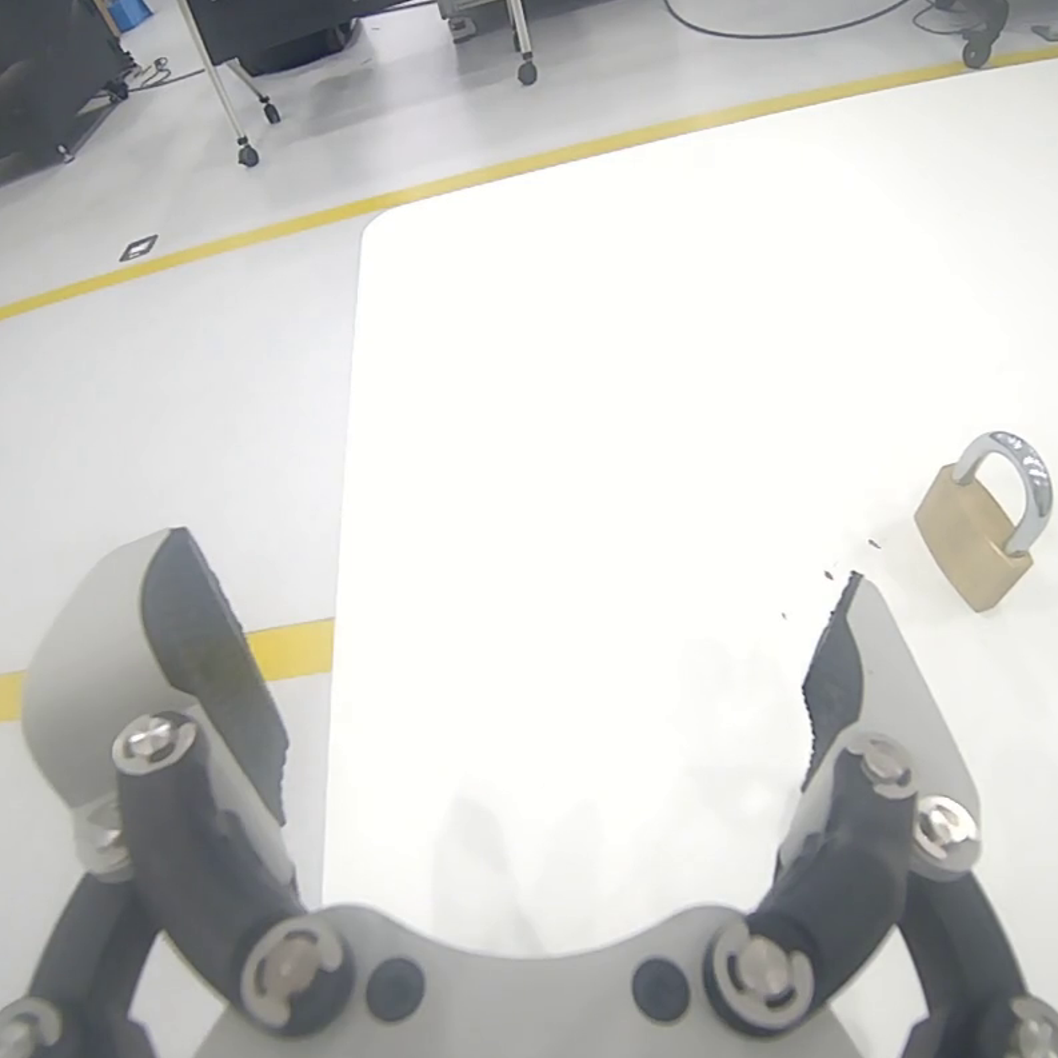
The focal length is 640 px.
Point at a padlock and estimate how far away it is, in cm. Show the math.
Pixel: (973, 541)
Edge pixels: (948, 465), (1032, 563)
Apparent size = sqrt((1032 - 948)^2 + (563 - 465)^2) = 129 px
Physical size: about 4.2 cm
Depth = focal length * physical size / apparent size = 640 * 4.2 / 129 = 20.8 cm
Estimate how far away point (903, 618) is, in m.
0.232
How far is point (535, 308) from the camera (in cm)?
36.3
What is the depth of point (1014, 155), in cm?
36.0
